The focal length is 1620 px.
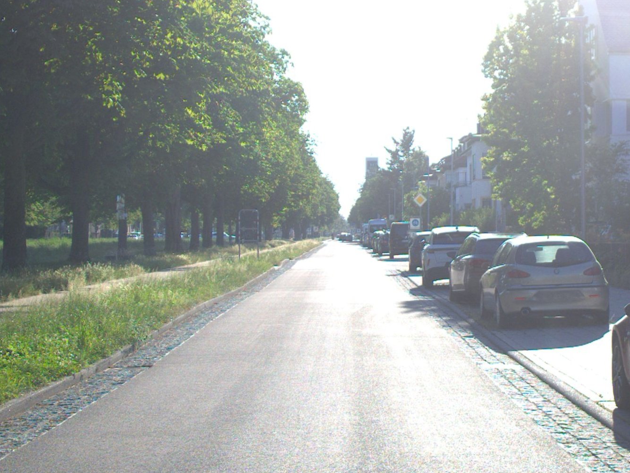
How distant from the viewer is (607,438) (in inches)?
473

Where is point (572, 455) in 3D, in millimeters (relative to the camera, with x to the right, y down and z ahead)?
(1762, 1485, 11033)

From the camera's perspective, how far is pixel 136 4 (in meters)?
29.5

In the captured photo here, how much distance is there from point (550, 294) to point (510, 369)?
6.39 metres

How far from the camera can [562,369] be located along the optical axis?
57.7ft

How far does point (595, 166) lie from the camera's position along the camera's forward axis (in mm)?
51868

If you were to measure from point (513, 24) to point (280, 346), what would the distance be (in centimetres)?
3713

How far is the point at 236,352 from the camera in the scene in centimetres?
2053

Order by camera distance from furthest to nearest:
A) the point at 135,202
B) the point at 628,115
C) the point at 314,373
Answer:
the point at 135,202, the point at 628,115, the point at 314,373

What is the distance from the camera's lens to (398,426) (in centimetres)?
1251

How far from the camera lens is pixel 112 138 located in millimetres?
52105

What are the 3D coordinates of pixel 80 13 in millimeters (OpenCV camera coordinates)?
(-4369, -4125, 30324)

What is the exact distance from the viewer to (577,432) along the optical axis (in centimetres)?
1241

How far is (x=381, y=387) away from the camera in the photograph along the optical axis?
622 inches

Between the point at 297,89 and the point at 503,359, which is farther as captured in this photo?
the point at 297,89

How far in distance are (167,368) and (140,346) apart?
2.19 meters

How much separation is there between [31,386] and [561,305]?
37.3 feet

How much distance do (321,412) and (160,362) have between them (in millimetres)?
6259

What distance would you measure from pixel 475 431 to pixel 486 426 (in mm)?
170

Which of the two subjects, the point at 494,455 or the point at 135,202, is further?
the point at 135,202

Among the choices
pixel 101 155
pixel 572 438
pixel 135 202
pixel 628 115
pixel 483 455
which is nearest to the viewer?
pixel 483 455

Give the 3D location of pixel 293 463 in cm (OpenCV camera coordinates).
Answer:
(-14, 145, 1042)
